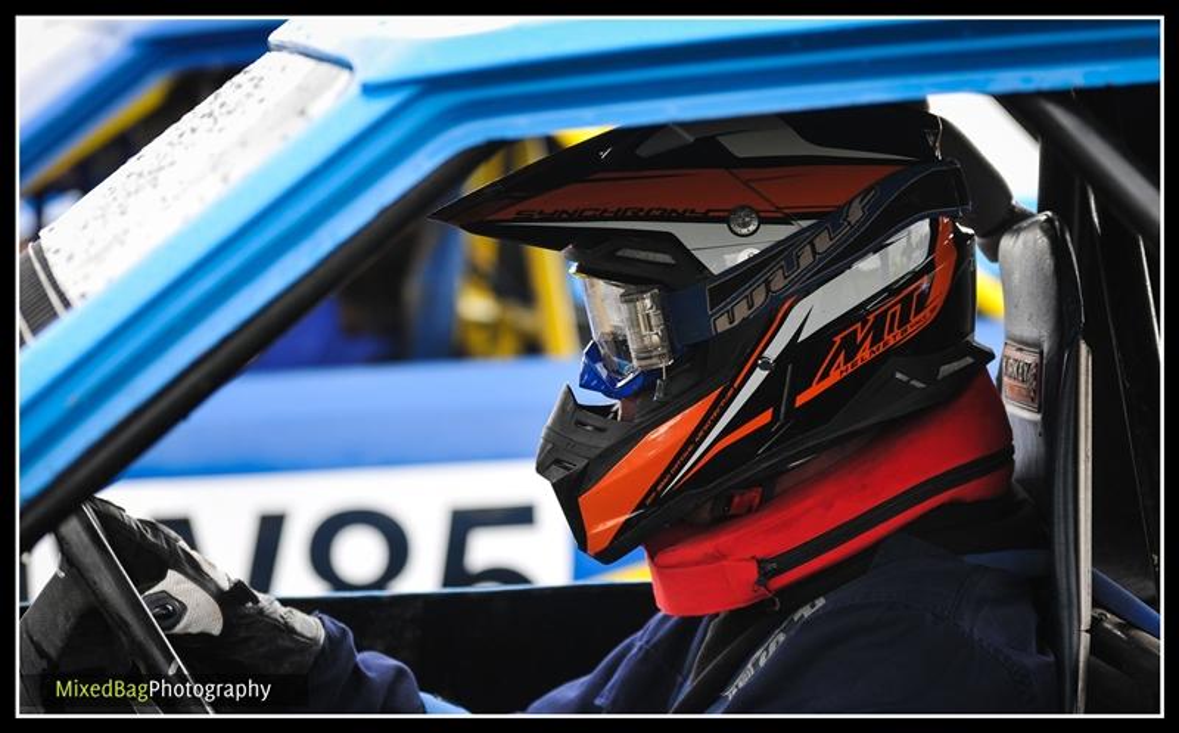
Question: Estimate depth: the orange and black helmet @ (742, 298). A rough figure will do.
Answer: Around 151 cm

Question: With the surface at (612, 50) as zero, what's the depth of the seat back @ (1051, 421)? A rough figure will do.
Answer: Around 37 cm

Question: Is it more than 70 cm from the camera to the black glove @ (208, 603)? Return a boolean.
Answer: True

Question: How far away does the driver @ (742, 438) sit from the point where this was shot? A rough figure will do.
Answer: Around 153 cm

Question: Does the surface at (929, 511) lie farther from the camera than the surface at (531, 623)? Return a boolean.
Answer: False

